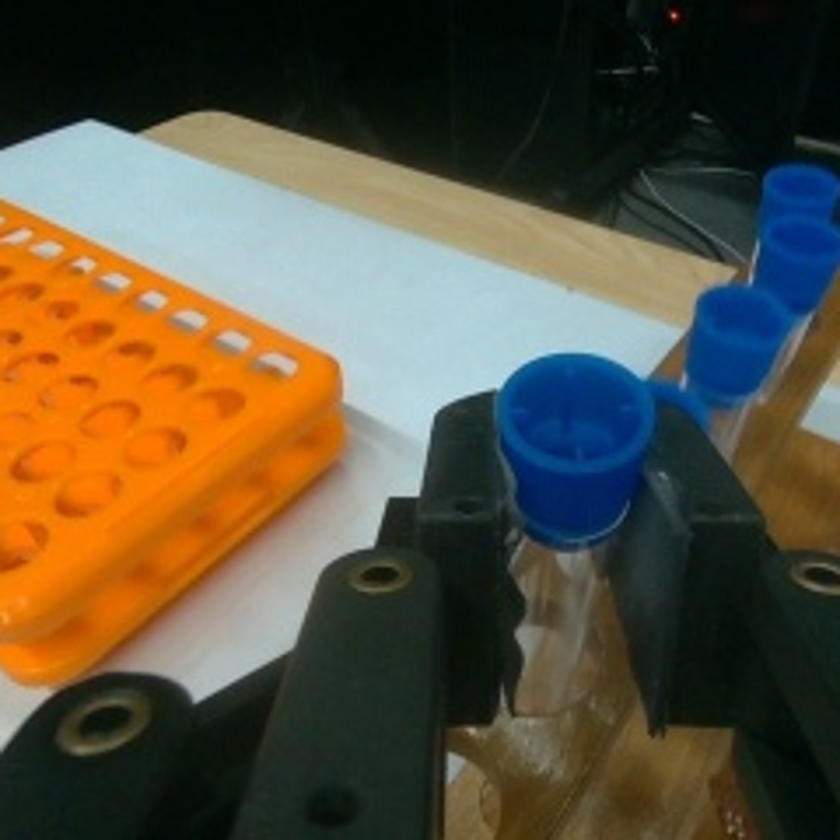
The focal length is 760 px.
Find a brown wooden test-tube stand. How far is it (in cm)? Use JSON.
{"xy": [568, 778], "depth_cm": 9.4}
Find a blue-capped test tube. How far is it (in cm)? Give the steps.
Position in the image: (572, 411)
Edge pixels: (575, 355), (575, 701)
Size in pixels = 701 - 355 = 346 px
Physical size ≈ 4.5 cm
Depth = focal length · physical size / size in pixels = 760 · 4.5 / 346 = 9.9 cm
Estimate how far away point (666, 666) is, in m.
0.079
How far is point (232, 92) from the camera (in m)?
1.475
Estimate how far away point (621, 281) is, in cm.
41.0
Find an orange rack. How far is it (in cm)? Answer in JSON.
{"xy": [54, 421], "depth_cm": 22.8}
